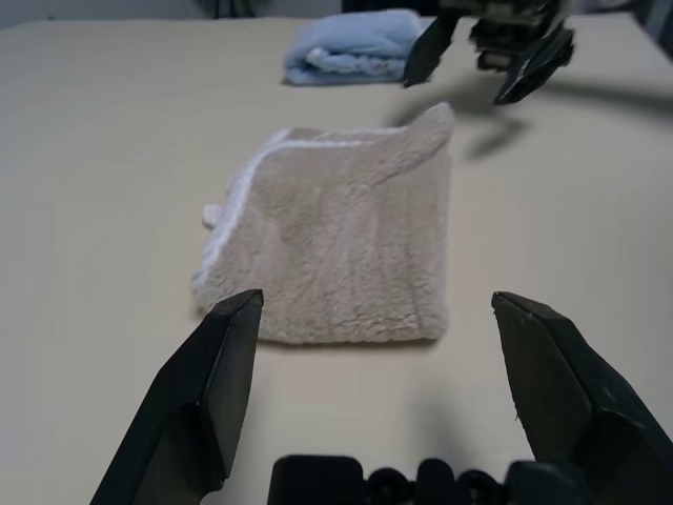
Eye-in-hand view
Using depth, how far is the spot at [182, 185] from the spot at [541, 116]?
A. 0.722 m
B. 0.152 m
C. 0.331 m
C
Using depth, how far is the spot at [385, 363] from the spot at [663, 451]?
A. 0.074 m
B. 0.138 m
B
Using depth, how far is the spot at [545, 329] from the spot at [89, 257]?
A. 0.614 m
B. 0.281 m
B
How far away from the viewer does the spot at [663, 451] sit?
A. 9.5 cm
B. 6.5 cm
B
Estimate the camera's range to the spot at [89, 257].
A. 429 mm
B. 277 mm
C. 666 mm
B
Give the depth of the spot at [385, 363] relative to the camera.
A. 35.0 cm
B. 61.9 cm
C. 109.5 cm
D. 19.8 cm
D
